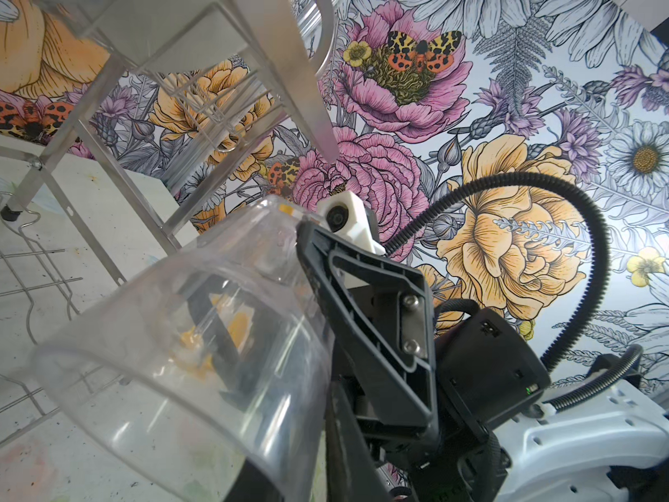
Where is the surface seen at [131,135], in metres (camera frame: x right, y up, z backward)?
(-0.439, 0.233, -0.560)

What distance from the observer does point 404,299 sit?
0.14 meters

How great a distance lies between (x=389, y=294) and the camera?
143 mm

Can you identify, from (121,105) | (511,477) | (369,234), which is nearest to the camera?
(369,234)

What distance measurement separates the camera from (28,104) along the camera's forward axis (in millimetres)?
389

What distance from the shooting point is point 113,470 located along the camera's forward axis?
9.78 inches

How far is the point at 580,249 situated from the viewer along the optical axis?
613 mm

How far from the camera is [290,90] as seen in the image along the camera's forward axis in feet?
0.33

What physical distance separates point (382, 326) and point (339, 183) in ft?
1.89

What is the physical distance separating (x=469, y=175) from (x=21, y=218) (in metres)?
0.76

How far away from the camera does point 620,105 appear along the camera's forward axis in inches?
23.37

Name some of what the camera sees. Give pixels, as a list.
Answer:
- clear tumbler (176, 347)

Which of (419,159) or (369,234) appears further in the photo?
(419,159)

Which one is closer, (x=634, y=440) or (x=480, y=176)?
(x=634, y=440)

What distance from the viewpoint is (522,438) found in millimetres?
262

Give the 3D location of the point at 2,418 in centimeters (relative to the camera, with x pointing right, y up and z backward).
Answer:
(-26.8, -12.7, -20.6)

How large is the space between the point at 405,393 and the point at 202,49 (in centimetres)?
15.5

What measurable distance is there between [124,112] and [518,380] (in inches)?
27.61
